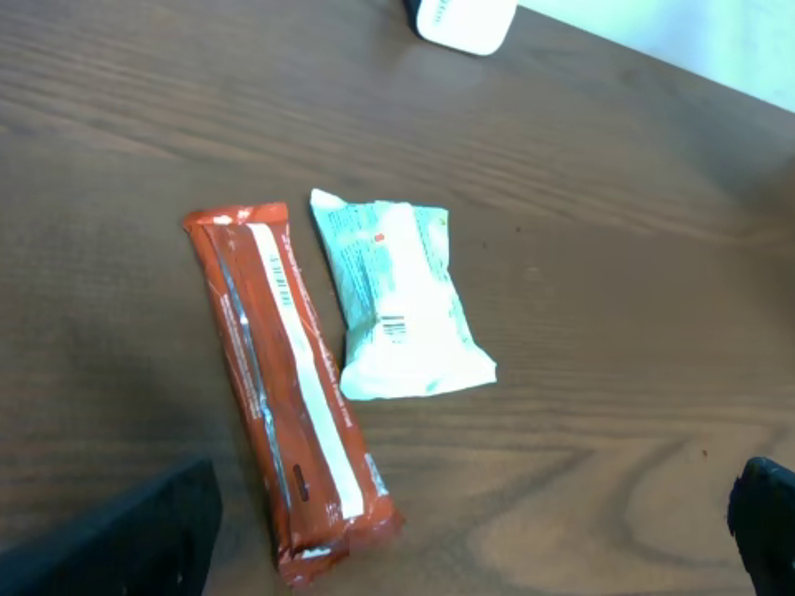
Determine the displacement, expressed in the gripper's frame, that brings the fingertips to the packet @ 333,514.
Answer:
Move the gripper 2.1 in to the left, 3.7 in down and 3.1 in forward.
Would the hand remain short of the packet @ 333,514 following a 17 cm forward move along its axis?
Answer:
No.
